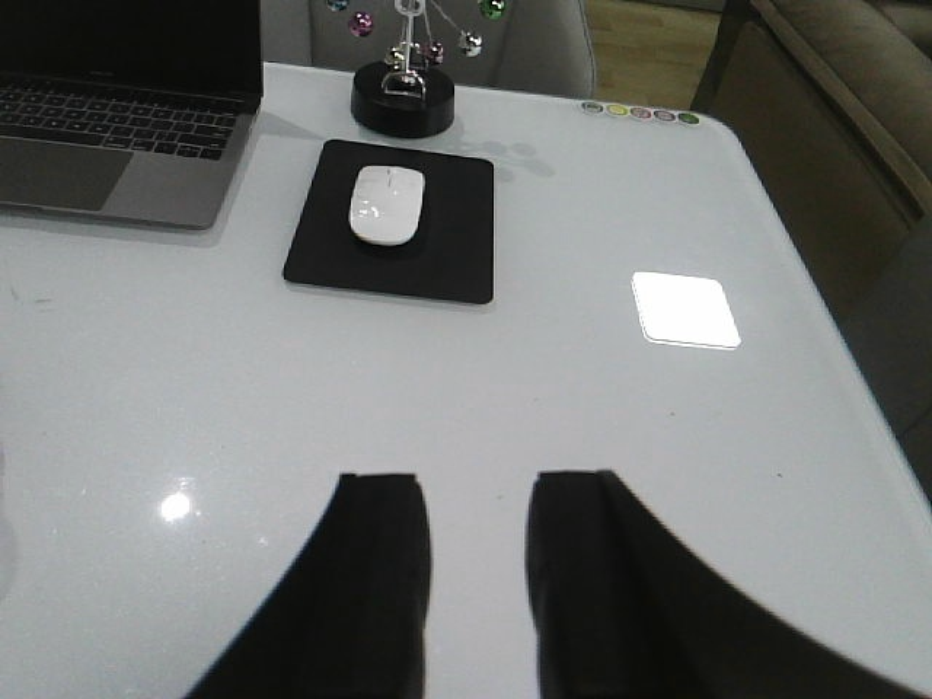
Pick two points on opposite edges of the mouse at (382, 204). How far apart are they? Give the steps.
Physical span ≈ 5.8 cm
Endpoints: (351, 199), (420, 211)
Span in the image = √((420 - 351)² + (211 - 199)²) = 70 px
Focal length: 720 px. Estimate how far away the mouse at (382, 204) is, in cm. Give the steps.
Depth = focal length × physical span / span in the image = 720 × 5.8 / 70 = 59.7 cm
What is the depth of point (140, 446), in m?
0.432
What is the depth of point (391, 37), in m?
0.935
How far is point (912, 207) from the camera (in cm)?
100.8
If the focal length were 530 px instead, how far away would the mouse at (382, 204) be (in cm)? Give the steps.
Depth = focal length × physical span / span in the image = 530 × 5.8 / 70 = 43.9 cm
